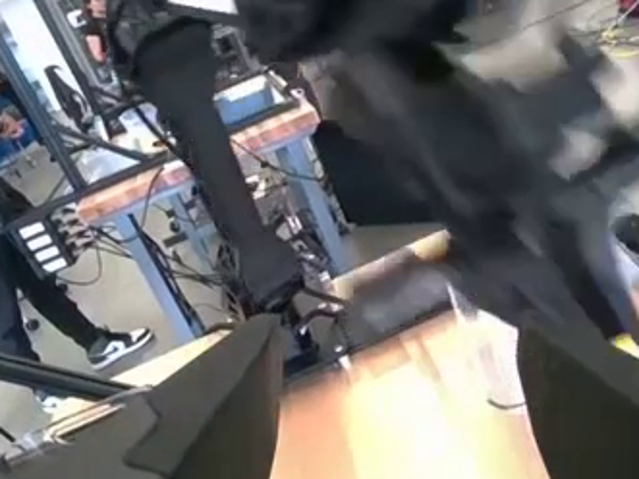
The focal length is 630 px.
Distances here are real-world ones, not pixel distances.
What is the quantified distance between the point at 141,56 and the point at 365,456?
0.403 metres

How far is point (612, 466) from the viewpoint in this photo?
0.074 meters

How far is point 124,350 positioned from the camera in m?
2.731

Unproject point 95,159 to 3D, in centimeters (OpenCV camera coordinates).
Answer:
(-74.6, -26.9, 211.1)

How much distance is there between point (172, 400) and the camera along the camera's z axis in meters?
0.073

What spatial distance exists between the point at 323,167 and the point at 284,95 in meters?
0.763

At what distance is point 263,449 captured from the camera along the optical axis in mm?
88

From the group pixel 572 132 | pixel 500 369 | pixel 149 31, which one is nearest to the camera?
pixel 572 132

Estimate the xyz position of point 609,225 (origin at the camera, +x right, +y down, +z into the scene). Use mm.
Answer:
(134, -7, 279)

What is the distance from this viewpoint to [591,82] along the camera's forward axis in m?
0.244

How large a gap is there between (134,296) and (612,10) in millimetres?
3860

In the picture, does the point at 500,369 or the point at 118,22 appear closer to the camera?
the point at 118,22

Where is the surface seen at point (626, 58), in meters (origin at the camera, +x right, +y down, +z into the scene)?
(1.939, -1.139, 3.794)

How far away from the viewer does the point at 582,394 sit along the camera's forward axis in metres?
0.082

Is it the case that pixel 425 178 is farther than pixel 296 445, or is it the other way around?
pixel 296 445

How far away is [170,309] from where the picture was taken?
2.123m

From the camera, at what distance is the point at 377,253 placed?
2699mm

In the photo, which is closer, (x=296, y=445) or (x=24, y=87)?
(x=296, y=445)

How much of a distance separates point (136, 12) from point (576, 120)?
1.244 feet

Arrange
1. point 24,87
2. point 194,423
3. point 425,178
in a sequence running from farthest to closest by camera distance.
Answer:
point 24,87, point 425,178, point 194,423

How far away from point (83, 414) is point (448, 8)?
643mm

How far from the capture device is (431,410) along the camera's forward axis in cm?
59.5

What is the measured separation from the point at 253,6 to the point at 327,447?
1.376 ft
